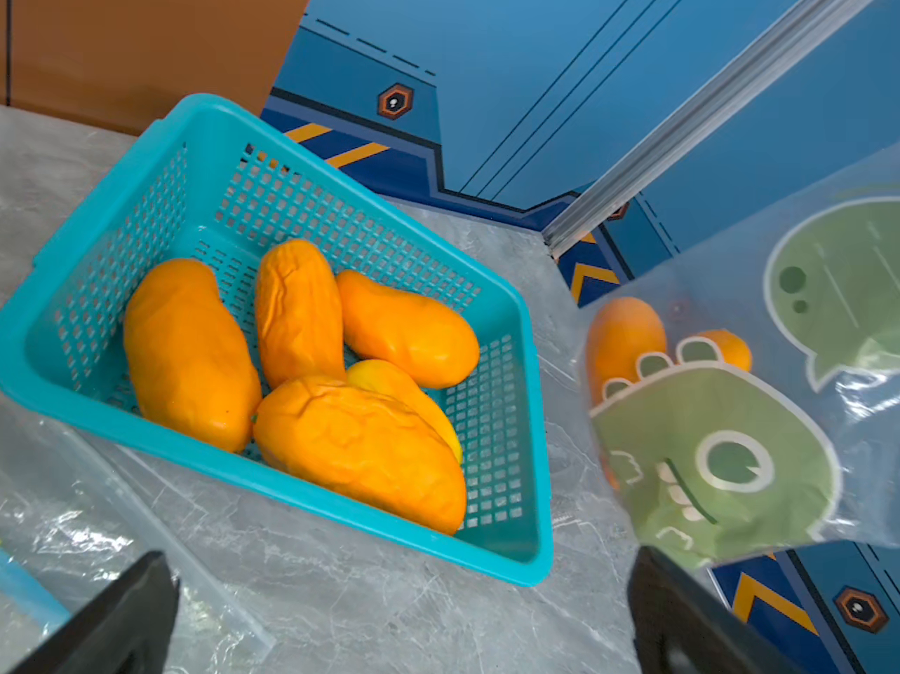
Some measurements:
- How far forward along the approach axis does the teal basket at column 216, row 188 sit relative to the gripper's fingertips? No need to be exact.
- Still 341mm.
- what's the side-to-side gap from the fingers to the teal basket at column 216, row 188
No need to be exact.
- Something like 161mm to the left.
